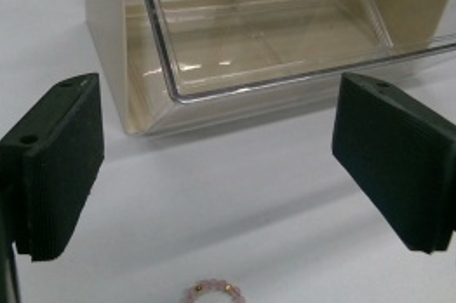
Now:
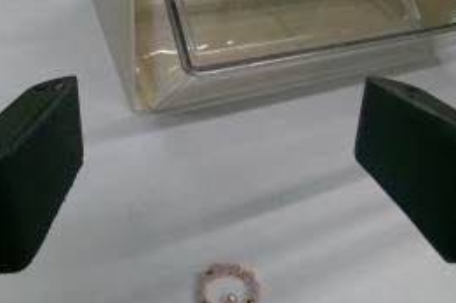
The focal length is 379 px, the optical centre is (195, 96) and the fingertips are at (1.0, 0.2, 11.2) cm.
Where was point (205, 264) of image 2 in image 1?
[193, 280]
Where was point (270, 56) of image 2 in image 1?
[252, 84]
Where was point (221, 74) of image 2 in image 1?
[207, 101]
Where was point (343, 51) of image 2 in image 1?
[324, 77]
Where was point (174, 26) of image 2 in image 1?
[161, 54]
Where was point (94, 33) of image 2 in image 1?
[90, 58]
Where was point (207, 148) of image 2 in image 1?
[197, 169]
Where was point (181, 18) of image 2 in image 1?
[167, 46]
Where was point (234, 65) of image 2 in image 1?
[219, 93]
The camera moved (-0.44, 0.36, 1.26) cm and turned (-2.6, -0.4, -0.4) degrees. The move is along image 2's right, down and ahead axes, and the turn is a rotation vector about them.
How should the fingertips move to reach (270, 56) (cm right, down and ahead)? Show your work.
Match in image 1: (252, 84)
Lens distortion: small
With the camera's turn undone = (252, 84) rotated by (2.6, 0.4, 0.4) degrees = (255, 67)
Shift in x = 255 − 270 = -15 px
Pixels from centre = 255 − 195 = 60 px
Depth = (focal length × move right − pixels from centre × move ahead) / shift = (379 × (-0.44) − 60 × 1.26) / (-15) = (-166.76 − 75.6) / (-15) = -242.36 / (-15) = 16.2 cm
Right of the camera = (x − centre x) × depth / focal length = (270 − 195) × 16.2 / 379 = 3.2 cm
Down from the camera = (y − centre y) × depth / focal length = (56 − 96) × 16.2 / 379 = -1.7 cm
Offset = (right, down, depth) − fingertips = (3.2, -1.7, 16.2) − (1.0, 0.2, 11.2) = (2.2, -1.9, 5.0) cm
Is that point where the fingertips would close? no
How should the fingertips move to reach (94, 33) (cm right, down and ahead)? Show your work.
Match in image 1: (90, 58)
Lens distortion: small
With the camera's turn undone = (90, 58) rotated by (2.6, 0.4, 0.4) degrees = (93, 40)
Shift in y = 40 − 33 = 7 px, too small to triangulate
Depth by eye ≈ 27.2 cm
Right of the camera = (x − centre x) × depth / focal length = (94 − 195) × 27.2 / 379 = -7.2 cm
Down from the camera = (y − centre y) × depth / focal length = (33 − 96) × 27.2 / 379 = -4.5 cm
Offset = (right, down, depth) − fingertips = (-7.2, -4.5, 27.2) − (1.0, 0.2, 11.2) = (-8.2, -4.7, 16.0) cm
Is that point where the fingertips would close? no
